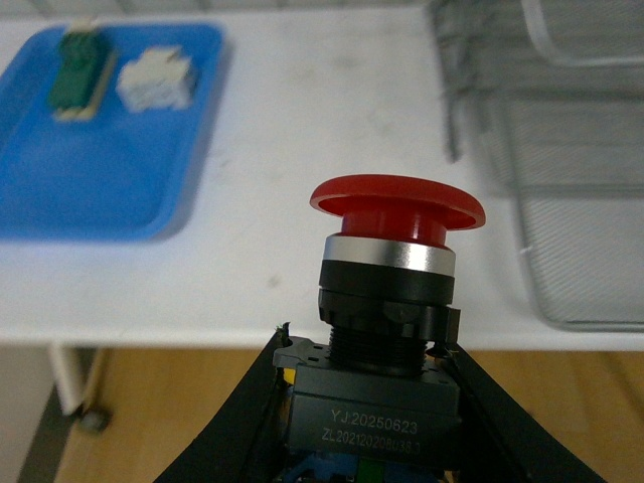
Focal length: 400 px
1. Determine whether the green component seen at (84, 50) is wider than 2 cm. True or false?
true
